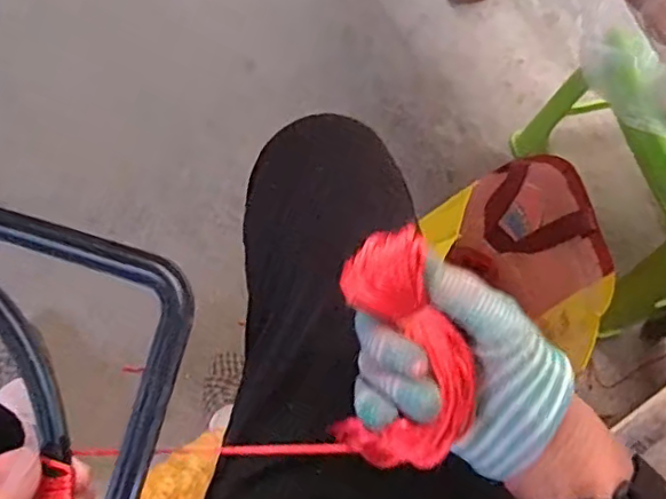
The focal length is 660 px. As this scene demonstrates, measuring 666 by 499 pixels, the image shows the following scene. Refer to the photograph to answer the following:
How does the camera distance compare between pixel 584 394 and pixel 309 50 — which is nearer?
pixel 584 394

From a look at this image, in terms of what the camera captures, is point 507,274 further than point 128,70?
No

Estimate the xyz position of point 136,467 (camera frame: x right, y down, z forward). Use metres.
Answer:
(-0.092, 0.103, 0.310)

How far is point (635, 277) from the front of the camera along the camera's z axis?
80.4cm

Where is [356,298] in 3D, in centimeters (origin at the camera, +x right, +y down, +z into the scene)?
(1.2, 2.4, 32.3)

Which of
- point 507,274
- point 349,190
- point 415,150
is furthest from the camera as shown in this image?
point 415,150

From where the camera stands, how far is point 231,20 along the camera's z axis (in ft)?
3.607

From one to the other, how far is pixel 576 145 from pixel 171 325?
2.830 ft

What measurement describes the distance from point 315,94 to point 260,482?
746 millimetres

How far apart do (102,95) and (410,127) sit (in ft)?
1.587

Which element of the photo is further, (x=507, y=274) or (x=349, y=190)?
(x=507, y=274)

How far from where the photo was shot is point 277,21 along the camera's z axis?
43.71 inches

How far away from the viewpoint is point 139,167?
3.296ft

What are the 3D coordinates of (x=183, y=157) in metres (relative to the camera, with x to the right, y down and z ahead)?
(-0.227, -0.140, 1.004)

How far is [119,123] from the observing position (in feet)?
3.351

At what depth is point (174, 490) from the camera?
495 mm

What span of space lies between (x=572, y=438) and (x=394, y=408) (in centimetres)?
9.8

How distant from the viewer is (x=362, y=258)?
0.322 meters

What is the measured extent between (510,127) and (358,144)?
0.555m

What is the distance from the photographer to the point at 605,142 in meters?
1.060

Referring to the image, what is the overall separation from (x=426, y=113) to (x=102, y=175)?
1.676ft

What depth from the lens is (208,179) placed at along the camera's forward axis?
0.997 meters

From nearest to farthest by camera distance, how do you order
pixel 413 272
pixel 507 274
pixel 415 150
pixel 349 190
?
pixel 413 272 < pixel 349 190 < pixel 507 274 < pixel 415 150
